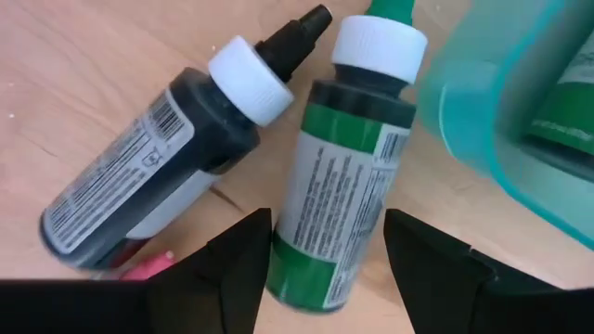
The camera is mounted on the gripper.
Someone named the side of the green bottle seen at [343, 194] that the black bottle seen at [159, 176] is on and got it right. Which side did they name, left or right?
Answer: left
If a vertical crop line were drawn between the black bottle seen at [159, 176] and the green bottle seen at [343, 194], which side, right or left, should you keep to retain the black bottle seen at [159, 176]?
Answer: left
